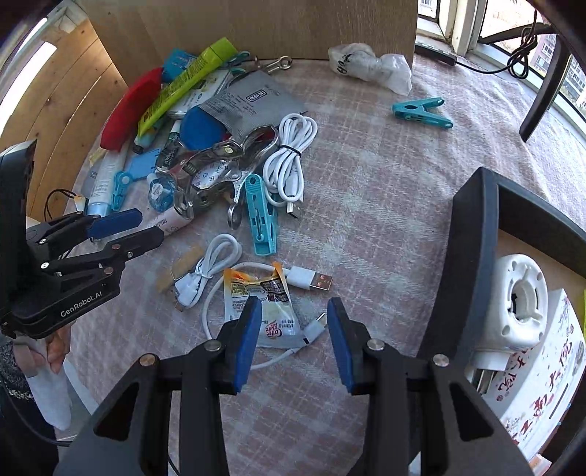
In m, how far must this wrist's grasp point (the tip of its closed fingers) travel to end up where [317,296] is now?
0.023

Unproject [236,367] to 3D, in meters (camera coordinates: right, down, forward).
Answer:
(-0.020, 0.042, 0.067)

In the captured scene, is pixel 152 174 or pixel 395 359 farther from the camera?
pixel 152 174

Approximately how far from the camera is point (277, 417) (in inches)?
5.27

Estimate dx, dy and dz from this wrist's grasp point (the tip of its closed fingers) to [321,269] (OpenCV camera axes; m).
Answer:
(0.018, -0.019, 0.021)

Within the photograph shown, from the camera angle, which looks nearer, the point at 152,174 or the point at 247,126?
the point at 247,126

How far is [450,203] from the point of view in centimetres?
13.6

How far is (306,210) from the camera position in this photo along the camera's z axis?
0.528 feet

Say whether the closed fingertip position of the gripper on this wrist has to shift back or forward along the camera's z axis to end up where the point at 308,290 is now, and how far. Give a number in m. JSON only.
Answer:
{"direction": "forward", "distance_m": 0.020}

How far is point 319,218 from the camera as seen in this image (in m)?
0.158

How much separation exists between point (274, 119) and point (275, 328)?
0.527 ft

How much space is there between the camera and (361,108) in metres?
0.169

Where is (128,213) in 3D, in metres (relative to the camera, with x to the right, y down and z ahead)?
(-0.155, -0.029, 0.169)

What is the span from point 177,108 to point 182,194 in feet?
0.401

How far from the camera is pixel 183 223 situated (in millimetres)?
174

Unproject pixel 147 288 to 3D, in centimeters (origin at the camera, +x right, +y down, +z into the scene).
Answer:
(-14.3, 4.3, 18.4)

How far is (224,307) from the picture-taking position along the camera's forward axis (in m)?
0.161

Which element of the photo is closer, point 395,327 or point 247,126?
point 395,327

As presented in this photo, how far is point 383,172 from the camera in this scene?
0.153 m

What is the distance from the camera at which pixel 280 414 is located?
134mm

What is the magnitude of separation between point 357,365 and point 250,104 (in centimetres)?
19.7

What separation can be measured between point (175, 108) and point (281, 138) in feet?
0.481

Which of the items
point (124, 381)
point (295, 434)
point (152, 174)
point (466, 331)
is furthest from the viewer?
point (152, 174)

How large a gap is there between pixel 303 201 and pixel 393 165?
0.075 metres

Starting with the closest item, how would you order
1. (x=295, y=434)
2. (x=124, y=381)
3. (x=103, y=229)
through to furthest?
(x=124, y=381), (x=295, y=434), (x=103, y=229)

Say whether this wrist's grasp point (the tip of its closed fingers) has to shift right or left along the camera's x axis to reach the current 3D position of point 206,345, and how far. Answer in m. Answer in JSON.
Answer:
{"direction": "left", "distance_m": 0.033}

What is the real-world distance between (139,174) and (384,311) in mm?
287
